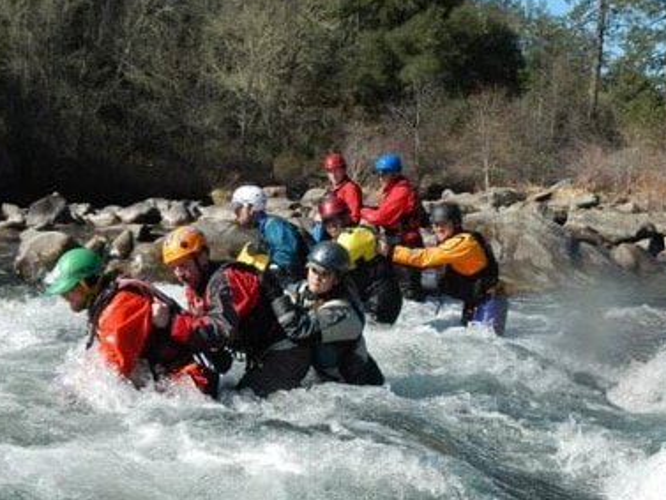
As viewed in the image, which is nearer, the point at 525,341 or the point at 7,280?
the point at 525,341

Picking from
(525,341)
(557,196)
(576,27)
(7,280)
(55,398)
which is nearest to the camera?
(55,398)

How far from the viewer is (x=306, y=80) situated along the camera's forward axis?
37.2 m

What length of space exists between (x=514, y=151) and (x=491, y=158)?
847 mm

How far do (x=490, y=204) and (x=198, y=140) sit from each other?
10.1 m

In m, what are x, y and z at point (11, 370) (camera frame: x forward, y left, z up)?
(7.63, 2.46, -0.92)

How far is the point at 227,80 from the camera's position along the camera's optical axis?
1308 inches

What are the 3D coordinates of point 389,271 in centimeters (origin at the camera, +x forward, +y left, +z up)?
(845, -47, -18)

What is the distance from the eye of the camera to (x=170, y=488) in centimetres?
508

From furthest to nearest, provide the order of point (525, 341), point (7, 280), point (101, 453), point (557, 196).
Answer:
point (557, 196)
point (7, 280)
point (525, 341)
point (101, 453)

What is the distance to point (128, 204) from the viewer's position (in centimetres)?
2850

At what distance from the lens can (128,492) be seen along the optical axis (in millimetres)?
5000

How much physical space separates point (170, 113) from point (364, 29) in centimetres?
1240

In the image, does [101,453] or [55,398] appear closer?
[101,453]

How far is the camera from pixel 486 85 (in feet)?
134

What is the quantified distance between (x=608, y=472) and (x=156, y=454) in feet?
8.50

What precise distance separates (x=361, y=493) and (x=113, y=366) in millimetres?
1647

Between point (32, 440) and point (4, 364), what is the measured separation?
224 centimetres

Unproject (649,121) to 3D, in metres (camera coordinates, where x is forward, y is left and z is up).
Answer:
(34.12, -10.63, 4.34)

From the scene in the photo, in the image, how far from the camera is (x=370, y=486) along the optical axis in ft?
17.1

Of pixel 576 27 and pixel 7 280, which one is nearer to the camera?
pixel 7 280

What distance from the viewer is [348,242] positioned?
25.1 ft

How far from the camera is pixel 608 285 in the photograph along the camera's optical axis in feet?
47.8
